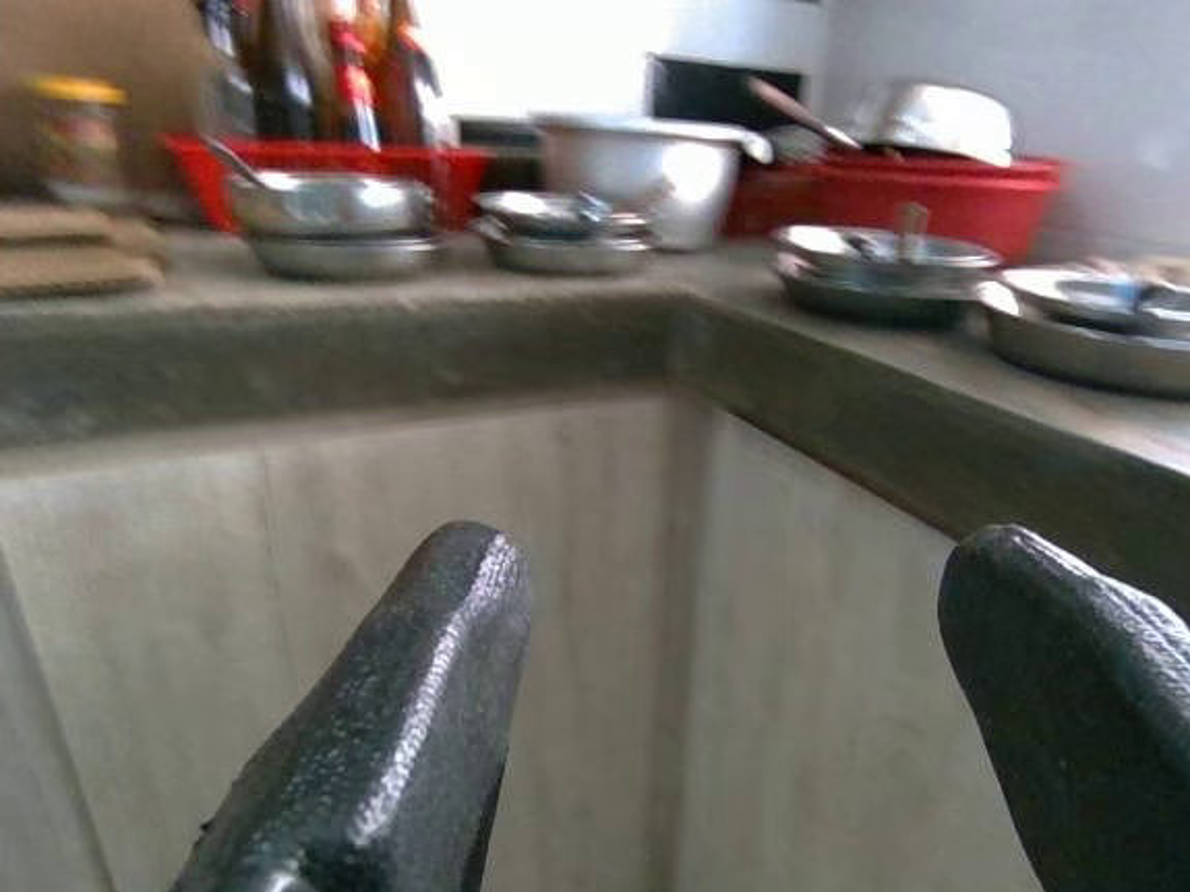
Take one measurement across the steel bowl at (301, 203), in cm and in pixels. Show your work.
Physical size: about 14.7 cm
Edge pixels: (230, 203), (433, 203)
Size in the image = 433 - 230 = 203 px
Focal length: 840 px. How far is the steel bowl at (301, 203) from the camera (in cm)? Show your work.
Distance from the camera = focal length * physical size / size in the image = 840 * 14.7 / 203 = 60.8 cm
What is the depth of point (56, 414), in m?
0.514
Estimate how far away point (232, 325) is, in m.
0.542
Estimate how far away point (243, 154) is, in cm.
79.9
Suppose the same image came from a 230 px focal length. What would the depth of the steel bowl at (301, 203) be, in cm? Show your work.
Distance from the camera = focal length * physical size / size in the image = 230 * 14.7 / 203 = 16.7 cm
